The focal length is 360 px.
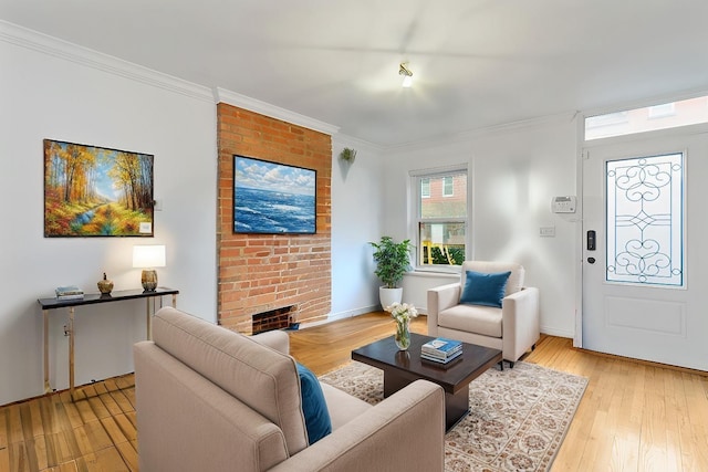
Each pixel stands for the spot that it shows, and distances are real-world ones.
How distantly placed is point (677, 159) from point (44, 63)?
516 centimetres

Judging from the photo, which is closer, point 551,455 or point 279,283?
point 551,455

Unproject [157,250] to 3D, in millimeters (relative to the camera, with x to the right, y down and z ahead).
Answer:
(-1549, 113, 2811)

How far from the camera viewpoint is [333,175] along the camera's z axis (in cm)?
473

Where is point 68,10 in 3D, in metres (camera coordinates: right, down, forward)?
(-1.75, -1.38, 2.18)

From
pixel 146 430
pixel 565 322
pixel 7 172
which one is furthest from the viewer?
pixel 565 322

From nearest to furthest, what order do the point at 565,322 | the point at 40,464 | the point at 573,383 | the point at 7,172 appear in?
the point at 40,464, the point at 7,172, the point at 573,383, the point at 565,322

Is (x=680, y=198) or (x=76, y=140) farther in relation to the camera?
(x=680, y=198)

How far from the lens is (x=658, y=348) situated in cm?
323

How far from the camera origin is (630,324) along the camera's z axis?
338 cm

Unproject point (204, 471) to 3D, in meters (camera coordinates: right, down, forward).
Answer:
(-0.45, 0.70, 1.06)

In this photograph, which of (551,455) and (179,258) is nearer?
(551,455)

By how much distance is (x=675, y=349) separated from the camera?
3152 millimetres

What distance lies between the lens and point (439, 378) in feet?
6.61

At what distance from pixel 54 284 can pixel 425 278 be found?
4.05 meters

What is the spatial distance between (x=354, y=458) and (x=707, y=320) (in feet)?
12.0

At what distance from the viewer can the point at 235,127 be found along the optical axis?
353cm

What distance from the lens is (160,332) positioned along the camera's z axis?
151 centimetres

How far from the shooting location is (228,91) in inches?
133

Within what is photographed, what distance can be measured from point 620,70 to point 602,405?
8.46 ft

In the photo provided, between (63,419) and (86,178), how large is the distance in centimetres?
166

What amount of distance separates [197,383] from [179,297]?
2.30 metres

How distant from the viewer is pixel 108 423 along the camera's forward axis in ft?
7.21
